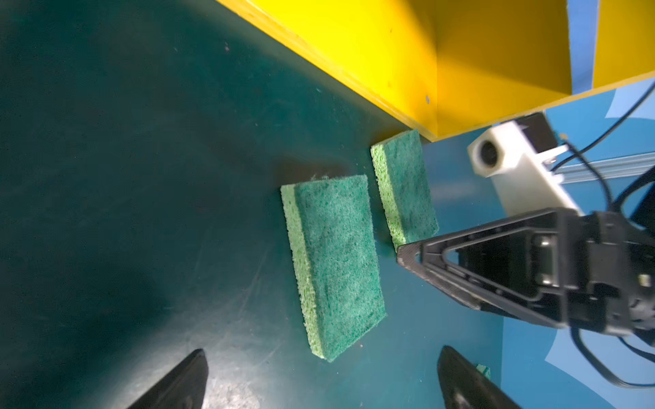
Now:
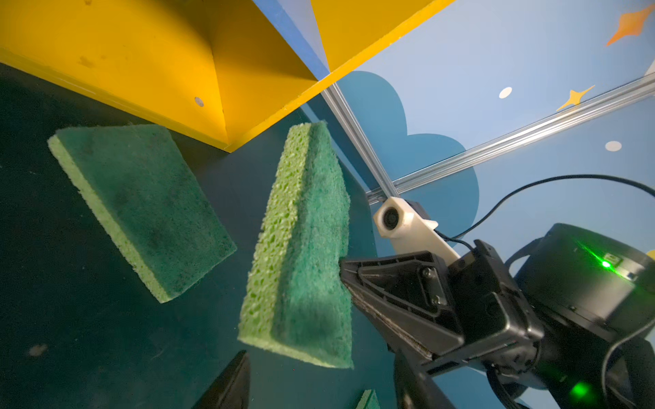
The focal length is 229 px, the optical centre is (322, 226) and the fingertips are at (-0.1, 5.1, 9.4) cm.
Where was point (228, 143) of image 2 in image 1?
[436, 135]
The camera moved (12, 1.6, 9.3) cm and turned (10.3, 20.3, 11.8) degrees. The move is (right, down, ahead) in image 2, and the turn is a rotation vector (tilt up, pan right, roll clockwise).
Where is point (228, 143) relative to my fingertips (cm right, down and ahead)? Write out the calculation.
In image 1: (436, 135)
Lens distortion: small
With the camera's turn undone = (436, 135) rotated by (-10.3, -20.3, -11.8) degrees = (330, 175)
Parallax in x = 330 - 228 = 102 px
Pixels from centre = 330 - 322 = 8 px
Depth = (focal length * move right - pixels from centre * move ahead) / parallax = (229 * 12 - 8 * 9.3) / 102 = (2748 - 74.4) / 102 = 2673.6 / 102 = 26.2 cm
Right of the camera ~ -10.9 cm
Down from the camera ~ -9.0 cm
From the fingertips = (right, down, depth) - fingertips = (-10.9, -9.0, 26.2) - (-0.1, 5.1, 9.4) = (-10.8, -14.1, 16.8) cm
Is that point where the fingertips would close? no
